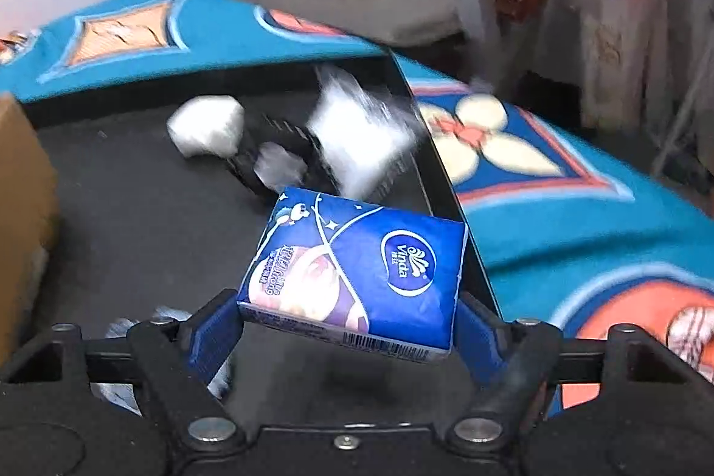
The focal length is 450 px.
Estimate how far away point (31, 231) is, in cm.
20.7
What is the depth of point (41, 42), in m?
0.492
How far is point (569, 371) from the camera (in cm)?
8.4
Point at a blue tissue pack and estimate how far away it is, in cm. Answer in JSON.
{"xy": [357, 272], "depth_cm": 12.3}
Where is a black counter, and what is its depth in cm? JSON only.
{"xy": [140, 226], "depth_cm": 26.3}
